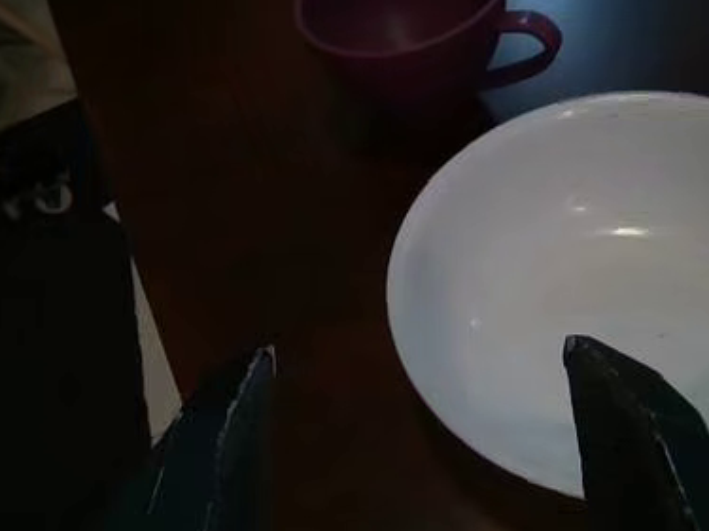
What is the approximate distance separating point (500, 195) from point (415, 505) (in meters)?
0.117

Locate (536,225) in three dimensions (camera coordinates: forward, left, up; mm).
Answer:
(292, -69, 15)

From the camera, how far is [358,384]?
293 mm

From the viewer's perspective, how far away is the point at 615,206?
286mm

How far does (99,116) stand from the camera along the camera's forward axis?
17.01 inches

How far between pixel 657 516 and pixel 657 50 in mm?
326

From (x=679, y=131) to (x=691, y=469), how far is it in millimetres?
221

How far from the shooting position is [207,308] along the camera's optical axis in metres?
0.335

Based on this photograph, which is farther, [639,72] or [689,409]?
[639,72]

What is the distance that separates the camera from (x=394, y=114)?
13.67 inches

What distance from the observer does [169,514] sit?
73 millimetres

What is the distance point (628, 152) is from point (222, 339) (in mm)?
177

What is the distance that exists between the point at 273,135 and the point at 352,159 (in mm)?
49

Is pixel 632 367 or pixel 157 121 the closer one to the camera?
pixel 632 367

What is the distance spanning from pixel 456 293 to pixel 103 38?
1.041 feet

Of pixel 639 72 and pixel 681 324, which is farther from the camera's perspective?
pixel 639 72

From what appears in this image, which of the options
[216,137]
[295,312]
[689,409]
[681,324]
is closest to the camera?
[689,409]

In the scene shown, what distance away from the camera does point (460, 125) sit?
35.9cm

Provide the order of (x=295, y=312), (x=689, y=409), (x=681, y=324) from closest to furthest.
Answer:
1. (x=689, y=409)
2. (x=681, y=324)
3. (x=295, y=312)

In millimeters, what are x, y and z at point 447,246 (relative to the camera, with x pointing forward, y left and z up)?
(279, -34, 7)

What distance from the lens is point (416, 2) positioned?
37.0 cm

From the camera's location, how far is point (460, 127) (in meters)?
0.358

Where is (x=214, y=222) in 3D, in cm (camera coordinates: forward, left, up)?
(36.3, 6.6, 2.0)
